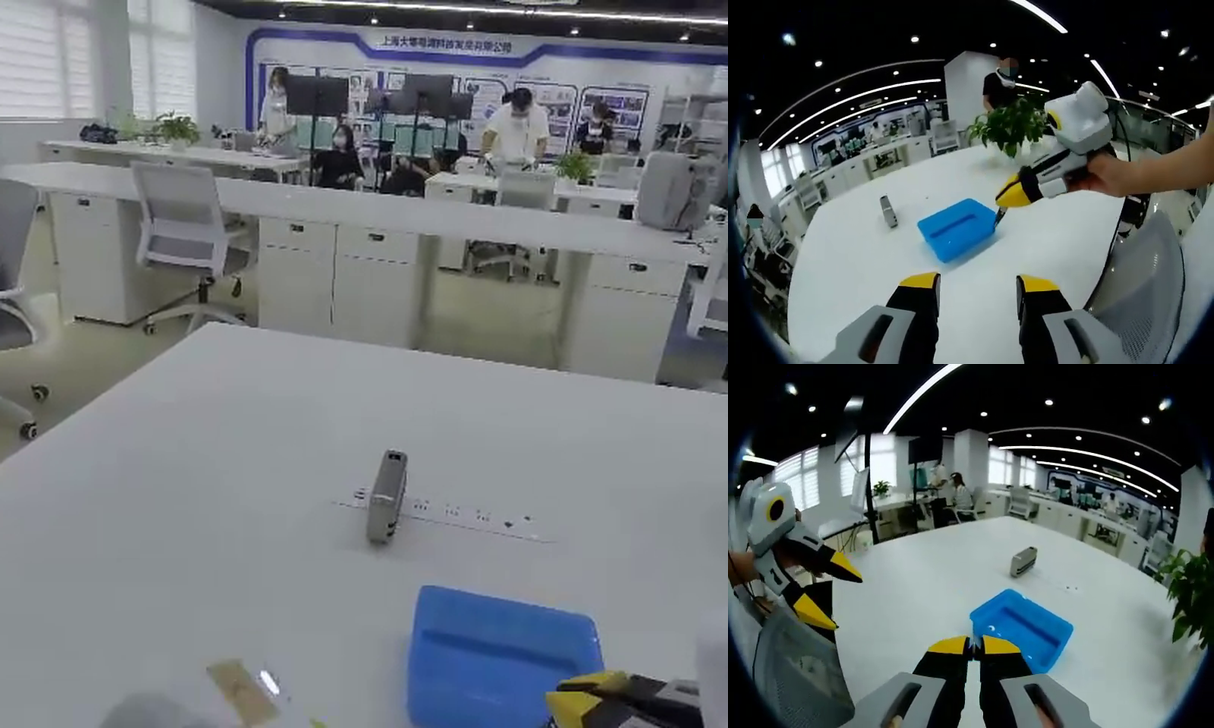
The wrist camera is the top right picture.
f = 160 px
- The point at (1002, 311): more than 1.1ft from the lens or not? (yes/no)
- no
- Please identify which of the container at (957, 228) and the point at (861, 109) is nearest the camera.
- the container at (957, 228)
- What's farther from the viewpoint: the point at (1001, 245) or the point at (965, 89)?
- the point at (965, 89)
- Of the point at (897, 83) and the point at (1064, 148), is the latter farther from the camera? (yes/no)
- no
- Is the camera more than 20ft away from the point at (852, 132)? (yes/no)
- no
